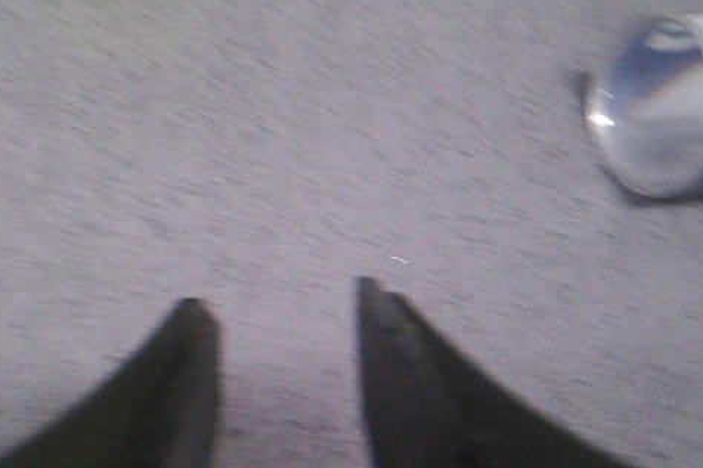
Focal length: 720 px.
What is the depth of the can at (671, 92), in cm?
28.6
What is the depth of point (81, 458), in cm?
7.1
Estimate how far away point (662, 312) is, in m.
0.292
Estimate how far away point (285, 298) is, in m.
0.275
